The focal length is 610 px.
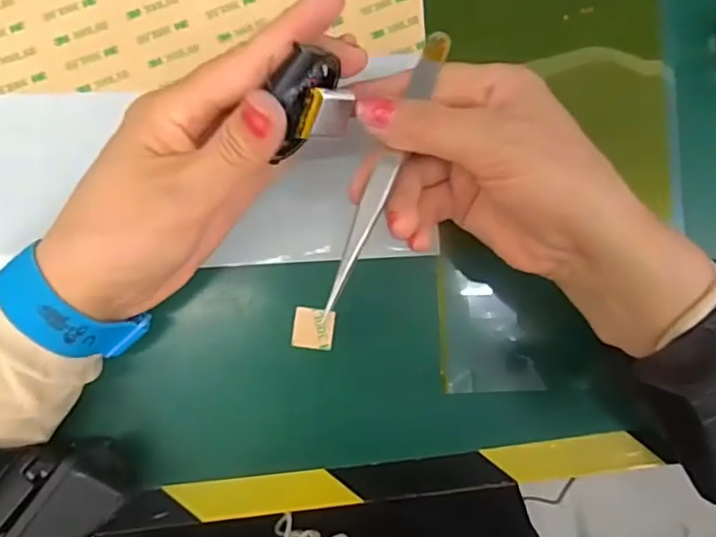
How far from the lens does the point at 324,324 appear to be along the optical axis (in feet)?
0.781

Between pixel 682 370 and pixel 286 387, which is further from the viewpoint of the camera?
pixel 286 387

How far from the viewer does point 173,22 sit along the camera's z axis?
0.965 feet

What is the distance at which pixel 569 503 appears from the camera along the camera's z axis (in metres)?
1.082

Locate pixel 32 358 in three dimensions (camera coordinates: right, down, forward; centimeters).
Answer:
(-11.8, 3.2, 21.7)

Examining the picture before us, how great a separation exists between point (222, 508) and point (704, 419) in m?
0.202

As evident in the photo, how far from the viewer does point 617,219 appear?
0.230 m

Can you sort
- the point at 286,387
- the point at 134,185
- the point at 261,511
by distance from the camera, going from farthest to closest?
1. the point at 286,387
2. the point at 261,511
3. the point at 134,185

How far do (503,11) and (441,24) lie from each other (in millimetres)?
55

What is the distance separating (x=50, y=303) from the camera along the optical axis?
0.691 ft

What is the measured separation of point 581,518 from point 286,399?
901 mm

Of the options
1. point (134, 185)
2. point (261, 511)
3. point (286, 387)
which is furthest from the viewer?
point (286, 387)

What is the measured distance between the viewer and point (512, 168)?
0.745 feet

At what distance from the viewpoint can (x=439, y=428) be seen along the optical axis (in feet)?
1.240

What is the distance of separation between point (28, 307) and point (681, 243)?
9.58 inches

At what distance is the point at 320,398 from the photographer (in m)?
0.376

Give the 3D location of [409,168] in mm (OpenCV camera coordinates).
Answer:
(21, -42, 256)

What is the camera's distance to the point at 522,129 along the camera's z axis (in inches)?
8.92

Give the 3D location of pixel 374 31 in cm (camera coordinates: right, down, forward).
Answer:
(0.8, -11.9, 30.5)

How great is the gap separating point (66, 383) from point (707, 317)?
252mm

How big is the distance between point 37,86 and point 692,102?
33.6 centimetres

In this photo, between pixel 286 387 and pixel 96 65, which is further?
pixel 286 387
